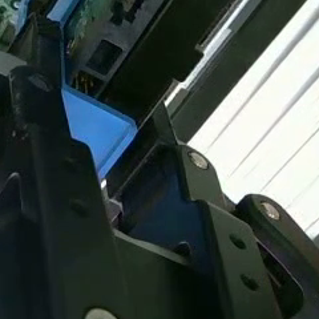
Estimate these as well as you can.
distance camera pixel column 313, row 25
Measure in mm. Answer: 496
What depth would a depth sensor at the camera report for pixel column 250, row 49? Measure in mm. Answer: 307
How far apart, point to point, are pixel column 194, row 52 and pixel column 287, row 79? Measure in mm. Answer: 414
How far does pixel column 287, row 79 lie from the point of view of this shot? Measure in mm. Answer: 526
What's the range from the camera to pixel column 194, row 52? Measure in mm. Answer: 130
